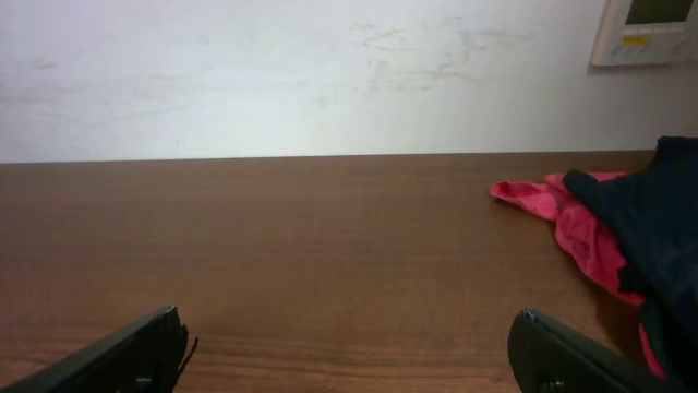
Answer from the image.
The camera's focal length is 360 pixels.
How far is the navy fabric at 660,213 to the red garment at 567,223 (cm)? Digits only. 8.1
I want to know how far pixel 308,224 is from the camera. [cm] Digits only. 44.3
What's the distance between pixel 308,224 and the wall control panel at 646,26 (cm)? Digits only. 54.6
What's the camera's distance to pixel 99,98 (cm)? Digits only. 59.6
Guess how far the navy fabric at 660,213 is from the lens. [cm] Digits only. 32.2
